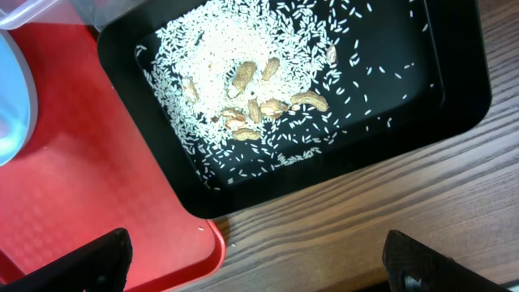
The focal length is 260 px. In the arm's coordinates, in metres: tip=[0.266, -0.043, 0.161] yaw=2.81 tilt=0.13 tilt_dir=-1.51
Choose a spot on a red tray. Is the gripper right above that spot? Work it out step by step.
Red tray: pixel (85, 186)
Where the gripper would land: (266, 128)
Gap right in the image ≈ -0.202 m
Gap up in the image ≈ -0.073 m
Image right, in the arm's axes = (cos(yaw), sin(yaw)) = (cos(2.81), sin(2.81)) = (-0.946, 0.326)
Image up, in the arm's axes = (-sin(yaw), cos(yaw)) = (-0.326, -0.946)
Move = gap right × image right + gap up × image up = -0.202 × (-0.946, 0.326) + (-0.073) × (-0.326, -0.946) = (0.215, 0.003) m
Target = tip + move = (0.266, -0.043) + (0.215, 0.003) = (0.481, -0.040) m
Distance to move = √(0.215² + 0.003²) = 0.215 m
Lined up (within 0.02 m)? 0.215 ≥ 0.02, so no
